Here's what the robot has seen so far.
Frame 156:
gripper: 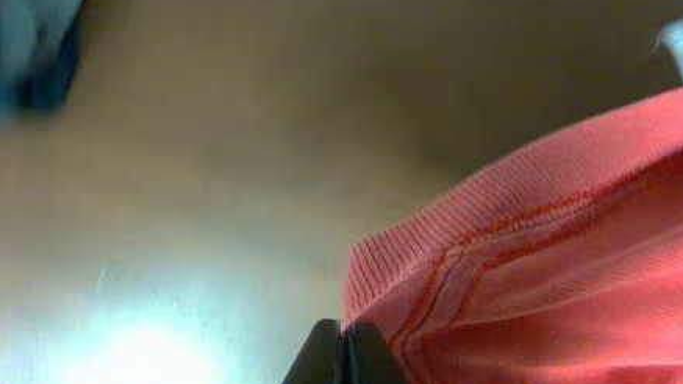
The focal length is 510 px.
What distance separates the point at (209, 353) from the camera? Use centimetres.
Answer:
41.9 cm
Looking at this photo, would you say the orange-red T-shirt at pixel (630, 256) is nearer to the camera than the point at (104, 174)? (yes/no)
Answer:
yes
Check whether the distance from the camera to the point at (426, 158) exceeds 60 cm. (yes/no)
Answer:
no
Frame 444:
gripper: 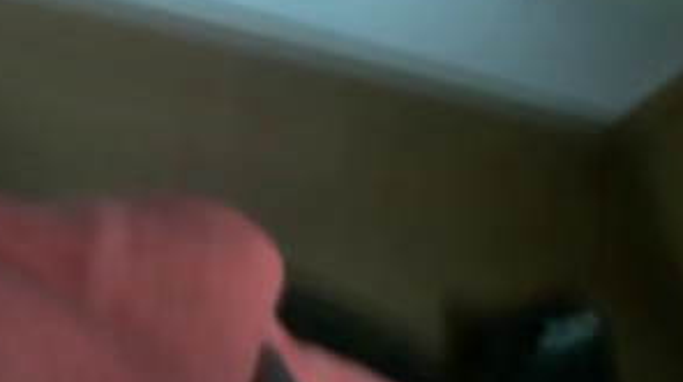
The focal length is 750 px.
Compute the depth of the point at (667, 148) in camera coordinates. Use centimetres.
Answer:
81.6 cm
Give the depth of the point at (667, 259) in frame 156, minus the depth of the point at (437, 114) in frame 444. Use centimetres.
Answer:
-45.9 cm
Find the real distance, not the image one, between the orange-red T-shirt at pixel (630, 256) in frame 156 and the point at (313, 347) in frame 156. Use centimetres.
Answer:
23.2 cm
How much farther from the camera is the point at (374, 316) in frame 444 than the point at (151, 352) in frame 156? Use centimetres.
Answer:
12.4 cm
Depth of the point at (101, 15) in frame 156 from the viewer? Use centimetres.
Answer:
53.0 cm
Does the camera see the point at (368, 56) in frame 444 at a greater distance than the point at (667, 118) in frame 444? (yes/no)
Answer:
no
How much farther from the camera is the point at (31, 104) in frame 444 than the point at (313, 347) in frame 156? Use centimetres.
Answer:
43.7 cm
